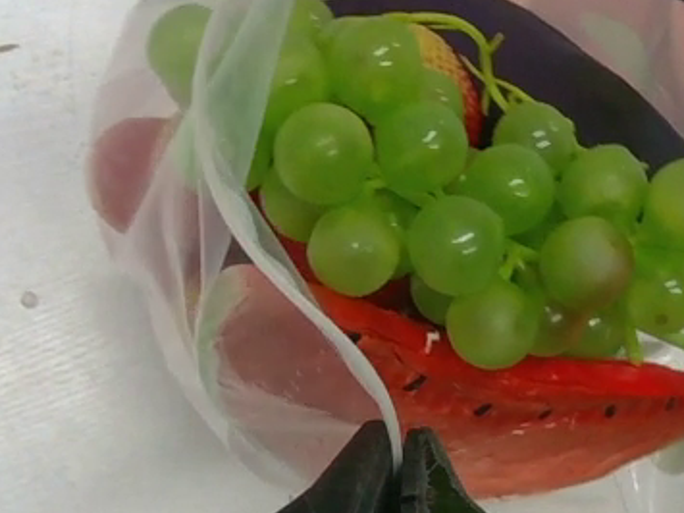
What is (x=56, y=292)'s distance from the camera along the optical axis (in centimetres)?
36.4

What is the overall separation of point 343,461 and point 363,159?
0.203 ft

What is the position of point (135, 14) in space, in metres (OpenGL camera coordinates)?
(-0.089, 0.105, -0.391)

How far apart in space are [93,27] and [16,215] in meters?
0.092

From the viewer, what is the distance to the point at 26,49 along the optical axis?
1.265 feet

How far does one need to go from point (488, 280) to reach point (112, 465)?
245mm

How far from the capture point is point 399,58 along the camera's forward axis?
0.532ft

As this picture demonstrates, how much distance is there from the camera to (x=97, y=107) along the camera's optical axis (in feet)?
1.214

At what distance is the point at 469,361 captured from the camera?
16.2cm

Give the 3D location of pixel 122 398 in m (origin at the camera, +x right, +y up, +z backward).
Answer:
(-0.092, -0.061, -0.360)

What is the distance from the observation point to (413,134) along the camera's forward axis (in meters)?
0.160

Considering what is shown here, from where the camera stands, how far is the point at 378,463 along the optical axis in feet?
0.387

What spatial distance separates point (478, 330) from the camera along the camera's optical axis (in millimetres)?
157

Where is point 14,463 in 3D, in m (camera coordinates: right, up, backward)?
(-0.131, -0.084, -0.343)

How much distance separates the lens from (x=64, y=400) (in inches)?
13.95
